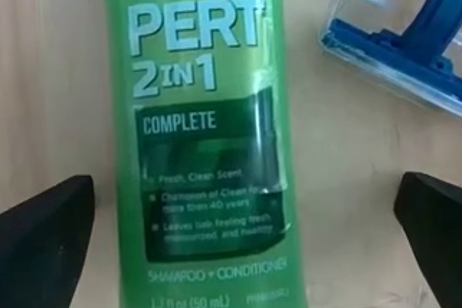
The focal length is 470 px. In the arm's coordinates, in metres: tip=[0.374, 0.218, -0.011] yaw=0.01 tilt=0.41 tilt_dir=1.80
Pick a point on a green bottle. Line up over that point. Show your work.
Green bottle: pixel (209, 242)
Where the gripper would land: (260, 203)
Gap right in the picture ≈ -0.009 m
Gap up in the picture ≈ -0.003 m
Picture right, in the arm's axes = (cos(yaw), sin(yaw)) = (cos(0.01), sin(0.01)) = (1.000, 0.010)
Picture up, in the arm's axes = (-sin(yaw), cos(yaw)) = (-0.010, 1.000)
Move = gap right · picture right + gap up · picture up = -0.009 · (1.000, 0.010) + (-0.003) · (-0.010, 1.000) = (-0.009, -0.003) m
New position = tip + move = (0.374, 0.218) + (-0.009, -0.003) = (0.365, 0.215) m
Length of the move = √((-0.009)² + (-0.003)²) = 0.009 m
Already lined up (within 0.02 m)? 0.009 < 0.02, so yes
